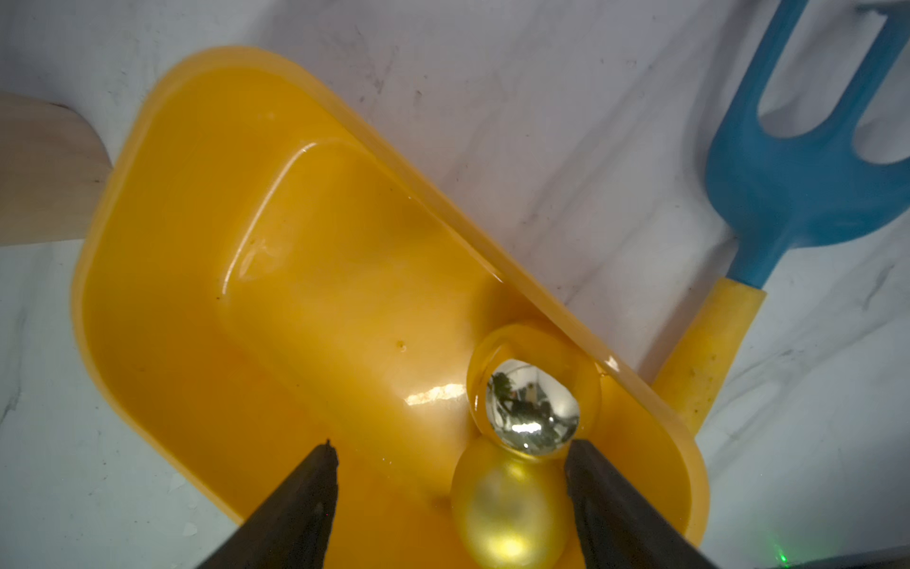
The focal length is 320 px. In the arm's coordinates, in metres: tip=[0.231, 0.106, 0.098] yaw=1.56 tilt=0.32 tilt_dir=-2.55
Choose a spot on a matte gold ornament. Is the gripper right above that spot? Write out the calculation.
Matte gold ornament: at (508, 508)
Where the gripper would land: (469, 386)
Gap right in the image ≈ 0.018 m
Gap up in the image ≈ -0.042 m
Image right, in the arm's axes = (cos(yaw), sin(yaw)) = (cos(1.56), sin(1.56)) = (0.011, 1.000)
Image up, in the arm's axes = (-sin(yaw), cos(yaw)) = (-1.000, 0.011)
Move = gap right · image right + gap up · image up = 0.018 · (0.011, 1.000) + (-0.042) · (-1.000, 0.011) = (0.042, 0.018) m
Target = tip + move = (0.231, 0.106) + (0.042, 0.018) = (0.273, 0.124) m
Distance to move = √(0.042² + 0.018²) = 0.046 m
Lined up (within 0.02 m)? 0.046 ≥ 0.02, so no
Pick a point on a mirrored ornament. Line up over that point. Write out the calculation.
Mirrored ornament: at (534, 406)
Where the gripper would land: (469, 386)
Gap right in the image ≈ 0.027 m
Gap up in the image ≈ -0.002 m
Image right, in the arm's axes = (cos(yaw), sin(yaw)) = (cos(1.56), sin(1.56)) = (0.011, 1.000)
Image up, in the arm's axes = (-sin(yaw), cos(yaw)) = (-1.000, 0.011)
Move = gap right · image right + gap up · image up = 0.027 · (0.011, 1.000) + (-0.002) · (-1.000, 0.011) = (0.002, 0.027) m
Target = tip + move = (0.231, 0.106) + (0.002, 0.027) = (0.233, 0.133) m
Distance to move = √(0.002² + 0.027²) = 0.027 m
Lined up to begin with (within 0.02 m)? 0.027 ≥ 0.02, so no
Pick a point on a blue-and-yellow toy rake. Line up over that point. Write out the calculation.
Blue-and-yellow toy rake: at (787, 197)
Where the gripper would land: (469, 386)
Gap right in the image ≈ 0.119 m
Gap up in the image ≈ 0.074 m
Image right, in the arm's axes = (cos(yaw), sin(yaw)) = (cos(1.56), sin(1.56)) = (0.011, 1.000)
Image up, in the arm's axes = (-sin(yaw), cos(yaw)) = (-1.000, 0.011)
Move = gap right · image right + gap up · image up = 0.119 · (0.011, 1.000) + 0.074 · (-1.000, 0.011) = (-0.073, 0.120) m
Target = tip + move = (0.231, 0.106) + (-0.073, 0.120) = (0.158, 0.226) m
Distance to move = √((-0.073)² + 0.120²) = 0.140 m
Lined up to begin with (within 0.02 m)? 0.140 ≥ 0.02, so no
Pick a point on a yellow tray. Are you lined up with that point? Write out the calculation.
Yellow tray: at (247, 295)
Where the gripper would land: (469, 386)
Gap right in the image ≈ -0.140 m
Gap up in the image ≈ 0.020 m
Image right, in the arm's axes = (cos(yaw), sin(yaw)) = (cos(1.56), sin(1.56)) = (0.011, 1.000)
Image up, in the arm's axes = (-sin(yaw), cos(yaw)) = (-1.000, 0.011)
Move = gap right · image right + gap up · image up = -0.140 · (0.011, 1.000) + 0.020 · (-1.000, 0.011) = (-0.022, -0.140) m
Target = tip + move = (0.231, 0.106) + (-0.022, -0.140) = (0.209, -0.034) m
Distance to move = √((-0.022)² + (-0.140)²) = 0.142 m
Lined up (within 0.02 m)? 0.142 ≥ 0.02, so no
